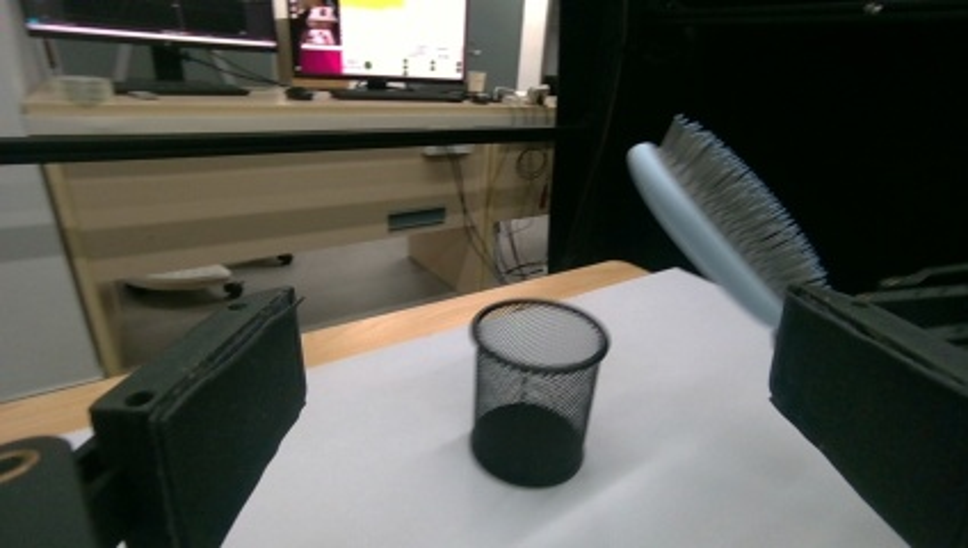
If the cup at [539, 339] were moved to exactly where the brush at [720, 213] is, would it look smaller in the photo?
no
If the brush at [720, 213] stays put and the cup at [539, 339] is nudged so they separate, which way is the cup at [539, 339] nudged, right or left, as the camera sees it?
left
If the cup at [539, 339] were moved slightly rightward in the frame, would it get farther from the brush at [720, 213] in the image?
no
